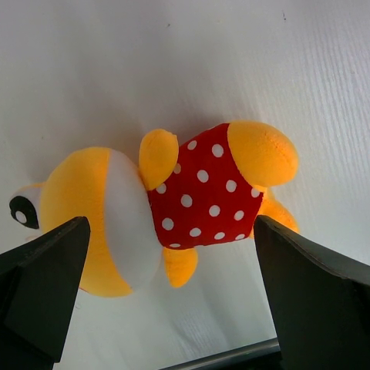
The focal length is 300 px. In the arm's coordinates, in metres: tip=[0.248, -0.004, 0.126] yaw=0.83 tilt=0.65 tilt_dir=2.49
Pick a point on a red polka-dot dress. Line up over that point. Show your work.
Red polka-dot dress: at (199, 197)
Spot straight below the gripper: (175, 199)
Gap right in the image ≈ 0.015 m
Gap up in the image ≈ 0.001 m
Image right, in the arm's axes = (cos(yaw), sin(yaw)) = (cos(0.83), sin(0.83)) = (0.675, 0.738)
Image up, in the arm's axes = (-sin(yaw), cos(yaw)) = (-0.738, 0.675)
Move = gap right × image right + gap up × image up = 0.015 × (0.675, 0.738) + 0.001 × (-0.738, 0.675) = (0.009, 0.012) m
New position = tip + move = (0.248, -0.004) + (0.009, 0.012) = (0.257, 0.008) m
Distance to move = √(0.009² + 0.012²) = 0.015 m
Lined up to begin with (within 0.02 m)? 0.015 < 0.02, so yes
